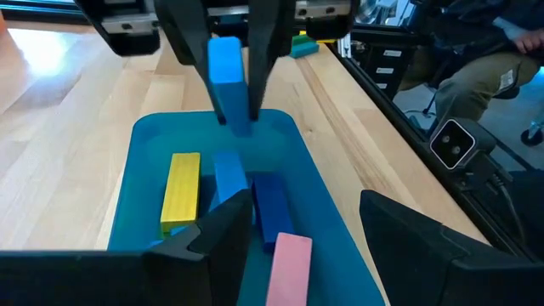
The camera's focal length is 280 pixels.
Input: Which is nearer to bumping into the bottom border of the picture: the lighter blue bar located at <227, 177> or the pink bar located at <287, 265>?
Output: the pink bar
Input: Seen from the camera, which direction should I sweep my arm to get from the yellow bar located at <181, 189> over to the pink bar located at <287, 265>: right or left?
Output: right
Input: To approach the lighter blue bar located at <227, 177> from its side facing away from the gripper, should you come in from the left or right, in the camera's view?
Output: left
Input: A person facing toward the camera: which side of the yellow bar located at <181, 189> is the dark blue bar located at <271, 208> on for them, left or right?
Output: left
